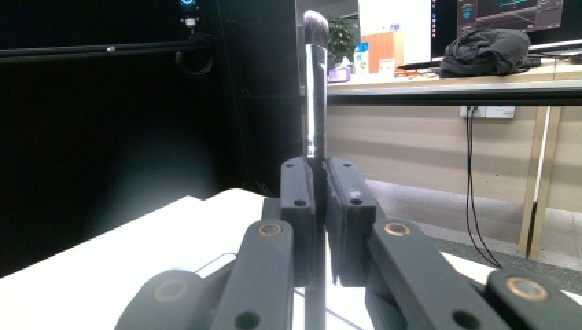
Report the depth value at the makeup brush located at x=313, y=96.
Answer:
10 cm
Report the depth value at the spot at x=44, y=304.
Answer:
33 cm
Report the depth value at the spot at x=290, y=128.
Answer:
128 cm
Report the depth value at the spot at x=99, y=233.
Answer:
116 cm
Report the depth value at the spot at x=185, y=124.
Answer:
135 cm
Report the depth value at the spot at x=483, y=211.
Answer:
129 cm
